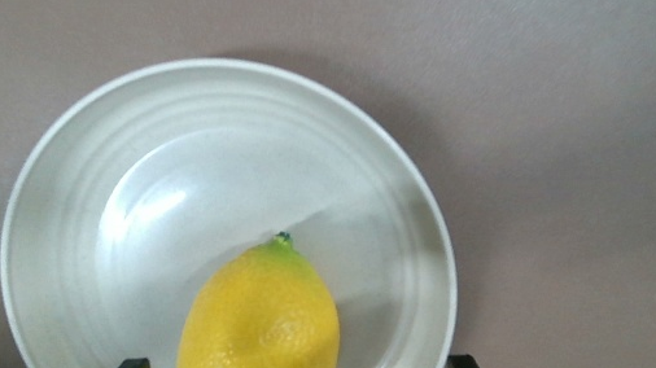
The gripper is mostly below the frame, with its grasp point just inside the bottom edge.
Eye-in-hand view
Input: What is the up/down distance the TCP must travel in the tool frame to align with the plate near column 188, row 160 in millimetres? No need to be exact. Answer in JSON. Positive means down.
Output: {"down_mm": -62}
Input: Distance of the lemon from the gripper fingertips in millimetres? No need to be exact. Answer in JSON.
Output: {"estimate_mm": 19}
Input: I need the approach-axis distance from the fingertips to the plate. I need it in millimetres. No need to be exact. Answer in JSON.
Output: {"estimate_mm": 69}
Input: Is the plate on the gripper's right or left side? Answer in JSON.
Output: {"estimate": "left"}
